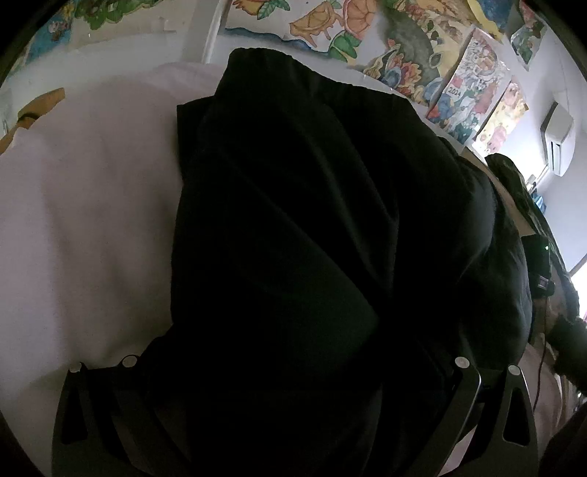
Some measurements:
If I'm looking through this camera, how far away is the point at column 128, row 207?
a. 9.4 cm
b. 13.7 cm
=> a.
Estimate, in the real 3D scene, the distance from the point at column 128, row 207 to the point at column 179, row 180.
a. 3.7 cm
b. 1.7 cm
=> a.
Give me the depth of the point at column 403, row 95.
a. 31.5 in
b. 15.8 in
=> b.
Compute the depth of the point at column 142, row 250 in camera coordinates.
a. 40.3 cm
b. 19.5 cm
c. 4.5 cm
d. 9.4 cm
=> d.
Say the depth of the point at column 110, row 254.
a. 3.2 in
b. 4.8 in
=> a.
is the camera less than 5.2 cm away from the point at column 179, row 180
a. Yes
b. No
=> b.
